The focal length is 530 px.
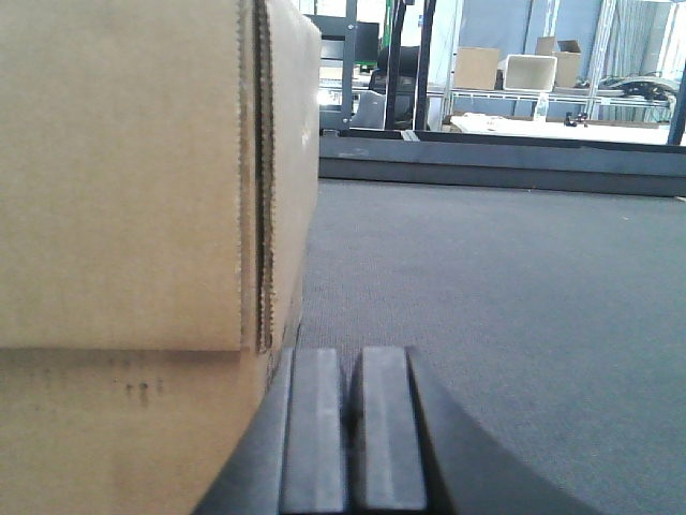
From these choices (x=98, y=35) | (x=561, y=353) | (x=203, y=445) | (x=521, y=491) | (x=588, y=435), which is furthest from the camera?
(x=561, y=353)

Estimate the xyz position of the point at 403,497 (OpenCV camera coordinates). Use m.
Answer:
(0.008, 0.034, 0.070)

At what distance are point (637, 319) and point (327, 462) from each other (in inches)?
20.27

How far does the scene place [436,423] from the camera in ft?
0.267

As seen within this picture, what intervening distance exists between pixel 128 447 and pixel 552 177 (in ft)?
3.073

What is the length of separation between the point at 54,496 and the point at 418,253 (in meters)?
0.488

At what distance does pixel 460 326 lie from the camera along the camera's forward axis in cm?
47.7

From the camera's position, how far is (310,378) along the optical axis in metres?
0.095

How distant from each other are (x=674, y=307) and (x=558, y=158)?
0.505 meters

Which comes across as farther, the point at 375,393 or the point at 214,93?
the point at 214,93

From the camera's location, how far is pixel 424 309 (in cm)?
50.7

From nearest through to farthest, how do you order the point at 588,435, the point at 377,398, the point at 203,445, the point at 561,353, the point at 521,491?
the point at 521,491, the point at 377,398, the point at 203,445, the point at 588,435, the point at 561,353

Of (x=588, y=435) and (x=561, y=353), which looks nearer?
(x=588, y=435)

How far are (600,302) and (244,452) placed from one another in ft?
1.754

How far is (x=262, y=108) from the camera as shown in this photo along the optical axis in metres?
0.181

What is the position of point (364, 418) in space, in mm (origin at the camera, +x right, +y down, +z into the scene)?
(4, 28, 84)

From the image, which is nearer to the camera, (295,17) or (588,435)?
(295,17)

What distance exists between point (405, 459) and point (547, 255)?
632mm

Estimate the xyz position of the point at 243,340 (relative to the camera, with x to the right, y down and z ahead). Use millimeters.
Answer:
(-36, 37, 197)

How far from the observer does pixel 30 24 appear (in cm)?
15.9

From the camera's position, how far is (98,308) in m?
0.187

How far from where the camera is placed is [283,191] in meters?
0.221

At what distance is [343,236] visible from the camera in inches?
27.49
